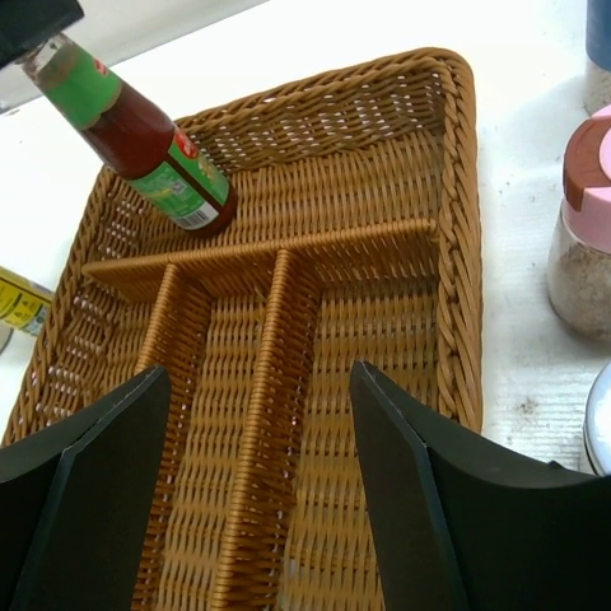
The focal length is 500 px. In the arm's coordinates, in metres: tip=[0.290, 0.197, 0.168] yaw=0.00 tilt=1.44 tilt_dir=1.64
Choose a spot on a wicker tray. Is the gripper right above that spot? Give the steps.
Wicker tray: pixel (345, 261)
Where the gripper would land: (401, 472)
Error right in the picture: about -0.005 m
Error up in the picture: about 0.113 m
Picture right, in the arm's axes = (cos(yaw), sin(yaw)) = (cos(0.00), sin(0.00)) = (1.000, 0.000)
Picture up, in the arm's axes = (-sin(yaw), cos(yaw)) = (0.000, 1.000)
Move = error right * picture right + error up * picture up = -0.005 * (1.000, 0.000) + 0.113 * (0.000, 1.000) = (-0.005, 0.113) m
New position = tip + move = (0.290, 0.197) + (-0.005, 0.113) = (0.285, 0.310) m
Length of the move = sqrt((-0.005)^2 + 0.113^2) = 0.113 m
Lined up (within 0.02 m)? 0.113 >= 0.02, so no
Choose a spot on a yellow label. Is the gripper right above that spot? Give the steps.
Yellow label: pixel (7, 295)
Where the gripper would land: (401, 472)
Error right in the picture: about -0.268 m
Error up in the picture: about 0.152 m
Picture right, in the arm's axes = (cos(yaw), sin(yaw)) = (cos(0.00), sin(0.00)) = (1.000, 0.000)
Picture up, in the arm's axes = (-sin(yaw), cos(yaw)) = (0.000, 1.000)
Move = error right * picture right + error up * picture up = -0.268 * (1.000, 0.000) + 0.152 * (0.000, 1.000) = (-0.268, 0.152) m
New position = tip + move = (0.290, 0.197) + (-0.268, 0.152) = (0.022, 0.349) m
Length of the move = sqrt((-0.268)^2 + 0.152^2) = 0.308 m
Lined up (within 0.02 m)? 0.308 >= 0.02, so no
